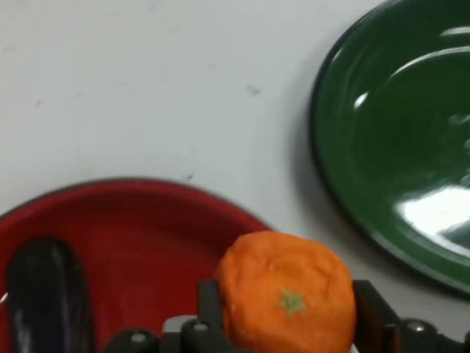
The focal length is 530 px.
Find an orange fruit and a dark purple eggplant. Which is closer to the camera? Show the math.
Orange fruit: pixel (287, 304), depth ≈ 15.7 cm
Dark purple eggplant: pixel (50, 326), depth ≈ 27.3 cm
Compare the depths: 15.7 < 27.3
Closer: orange fruit
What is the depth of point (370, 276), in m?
0.304
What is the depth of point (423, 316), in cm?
29.2
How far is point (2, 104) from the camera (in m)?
0.391
